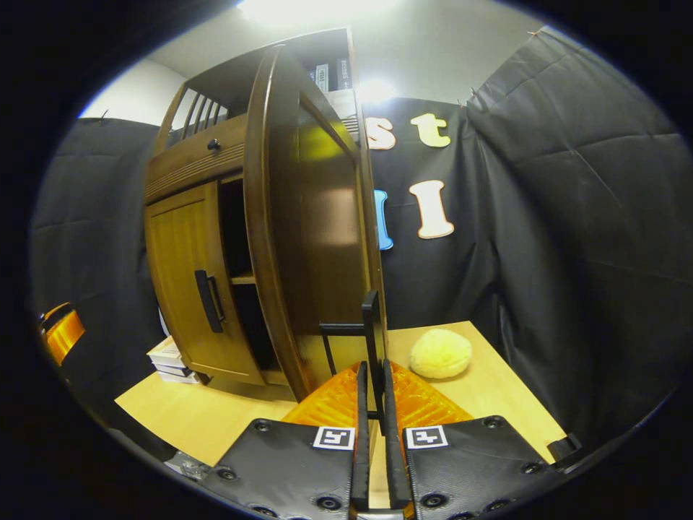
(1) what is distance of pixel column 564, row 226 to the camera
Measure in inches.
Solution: It's 19.3 inches away.
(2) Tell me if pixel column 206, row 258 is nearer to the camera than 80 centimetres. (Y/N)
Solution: Y
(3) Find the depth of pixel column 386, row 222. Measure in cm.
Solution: Its depth is about 116.3 centimetres.
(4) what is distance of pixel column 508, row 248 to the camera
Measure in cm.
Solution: 81.1 centimetres or so.
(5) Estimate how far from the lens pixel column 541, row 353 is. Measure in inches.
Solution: 23.7 inches or so.
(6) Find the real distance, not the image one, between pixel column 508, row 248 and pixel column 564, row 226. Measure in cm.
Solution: Just about 32.9 centimetres.
